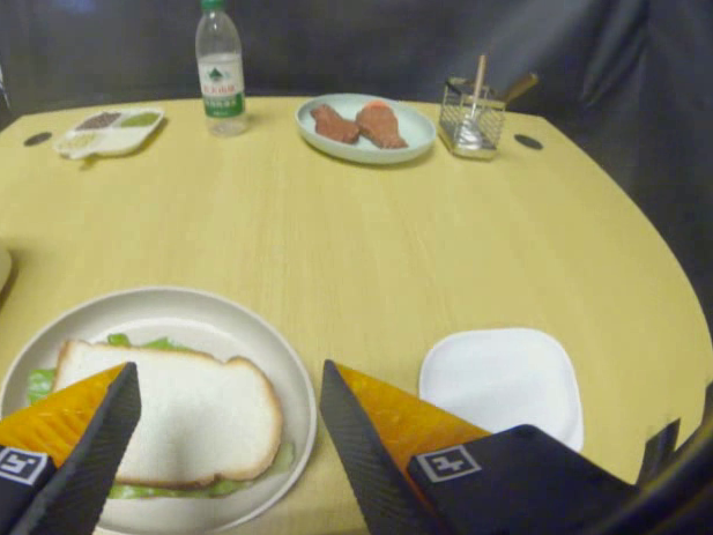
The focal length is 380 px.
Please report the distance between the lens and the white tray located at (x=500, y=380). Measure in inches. 10.7 in.
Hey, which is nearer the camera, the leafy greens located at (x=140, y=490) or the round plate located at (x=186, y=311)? Looks like the leafy greens.
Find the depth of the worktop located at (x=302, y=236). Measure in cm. I'd say 37.1 cm.
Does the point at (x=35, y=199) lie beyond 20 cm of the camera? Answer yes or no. yes
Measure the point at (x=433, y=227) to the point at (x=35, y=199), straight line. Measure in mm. Around 488 mm, point to point.
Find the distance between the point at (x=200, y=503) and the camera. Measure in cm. Roughly 16.7 cm from the viewpoint.
